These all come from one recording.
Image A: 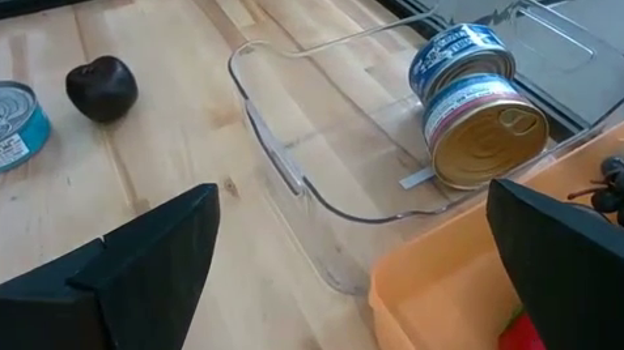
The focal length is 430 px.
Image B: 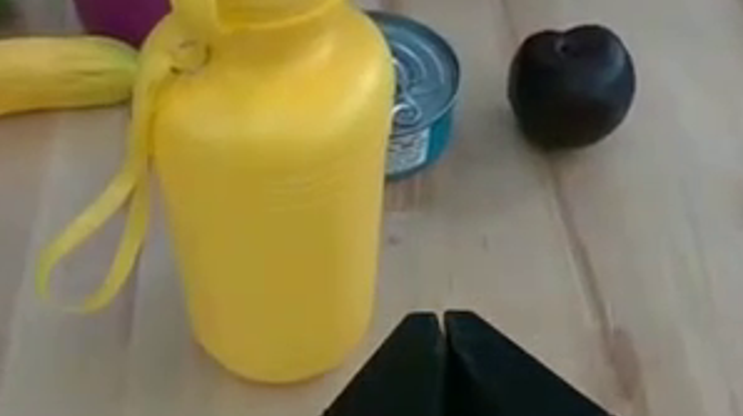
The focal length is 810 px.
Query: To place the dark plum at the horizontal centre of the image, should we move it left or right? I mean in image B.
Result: left
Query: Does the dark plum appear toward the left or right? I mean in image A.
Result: left
